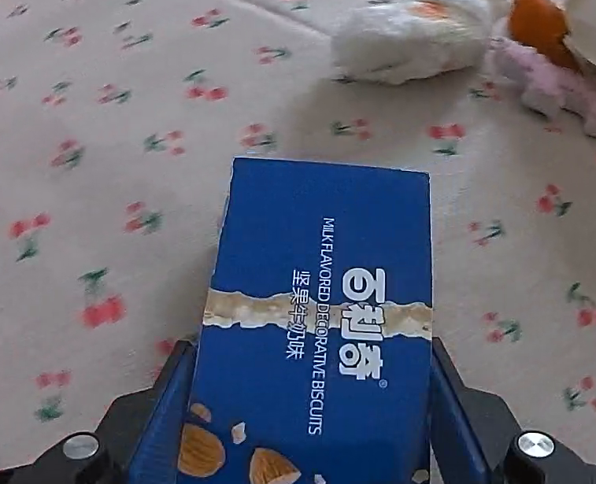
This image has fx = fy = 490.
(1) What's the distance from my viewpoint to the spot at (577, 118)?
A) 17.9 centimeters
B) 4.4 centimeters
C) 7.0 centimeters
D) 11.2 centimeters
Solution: A
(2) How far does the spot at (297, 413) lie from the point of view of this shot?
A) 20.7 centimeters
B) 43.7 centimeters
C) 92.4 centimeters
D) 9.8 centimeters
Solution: D
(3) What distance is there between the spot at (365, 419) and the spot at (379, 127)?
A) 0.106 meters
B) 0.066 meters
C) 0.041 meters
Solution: A
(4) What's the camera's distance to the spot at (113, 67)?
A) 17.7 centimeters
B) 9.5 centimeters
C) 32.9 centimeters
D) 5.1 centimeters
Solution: A
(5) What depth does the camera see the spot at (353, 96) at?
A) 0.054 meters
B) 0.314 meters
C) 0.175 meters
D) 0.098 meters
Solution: C
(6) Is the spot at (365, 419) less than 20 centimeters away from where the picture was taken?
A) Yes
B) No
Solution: A
